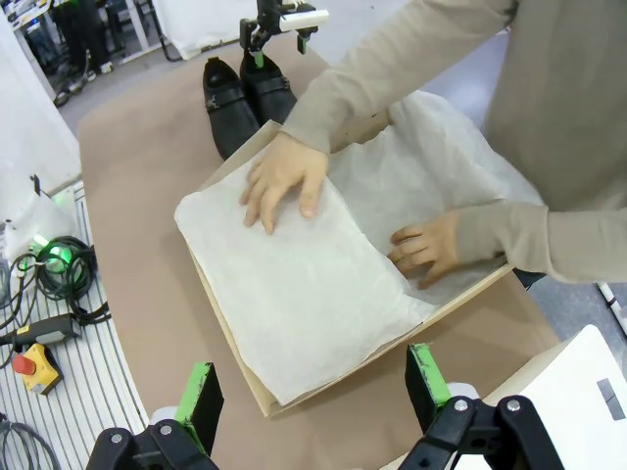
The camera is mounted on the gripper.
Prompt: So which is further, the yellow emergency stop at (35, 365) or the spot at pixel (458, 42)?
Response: the yellow emergency stop at (35, 365)

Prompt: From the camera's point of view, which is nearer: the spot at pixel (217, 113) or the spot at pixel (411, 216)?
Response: the spot at pixel (411, 216)

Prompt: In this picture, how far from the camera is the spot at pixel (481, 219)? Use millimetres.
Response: 387 mm

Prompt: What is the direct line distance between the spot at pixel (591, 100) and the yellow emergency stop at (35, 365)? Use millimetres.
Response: 936 mm

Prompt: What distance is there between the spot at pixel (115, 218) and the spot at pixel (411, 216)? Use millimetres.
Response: 547 mm

